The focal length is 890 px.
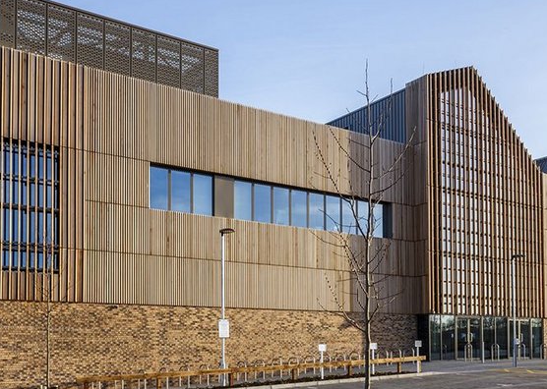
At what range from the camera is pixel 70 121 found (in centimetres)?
3456

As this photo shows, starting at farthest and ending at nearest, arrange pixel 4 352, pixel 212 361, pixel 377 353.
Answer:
pixel 377 353 → pixel 212 361 → pixel 4 352

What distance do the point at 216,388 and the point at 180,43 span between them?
1606 cm

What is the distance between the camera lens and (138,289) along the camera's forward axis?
35742 millimetres

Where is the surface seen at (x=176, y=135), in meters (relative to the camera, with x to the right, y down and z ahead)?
(-4.03, -2.49, 37.45)

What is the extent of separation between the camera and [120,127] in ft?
118

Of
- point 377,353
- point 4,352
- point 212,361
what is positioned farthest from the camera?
point 377,353

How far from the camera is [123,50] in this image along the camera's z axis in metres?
38.1

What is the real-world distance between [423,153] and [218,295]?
15261mm

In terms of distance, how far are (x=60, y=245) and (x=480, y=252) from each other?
24.9m

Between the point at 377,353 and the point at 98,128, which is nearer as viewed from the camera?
the point at 98,128

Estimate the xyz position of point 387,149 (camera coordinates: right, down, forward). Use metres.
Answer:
(5.98, -2.35, 46.46)

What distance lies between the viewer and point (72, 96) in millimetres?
34641

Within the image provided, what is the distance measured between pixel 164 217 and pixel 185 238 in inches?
51.4

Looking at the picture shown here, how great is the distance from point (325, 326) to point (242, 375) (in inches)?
243

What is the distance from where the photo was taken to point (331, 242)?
42661mm

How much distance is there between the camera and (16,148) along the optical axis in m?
33.3

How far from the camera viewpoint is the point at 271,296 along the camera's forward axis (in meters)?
40.2

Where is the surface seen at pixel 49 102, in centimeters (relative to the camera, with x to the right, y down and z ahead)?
(-838, -347, 3405)

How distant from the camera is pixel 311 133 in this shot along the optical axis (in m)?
42.4

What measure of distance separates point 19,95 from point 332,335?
18398mm

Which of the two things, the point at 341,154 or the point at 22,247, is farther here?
the point at 341,154
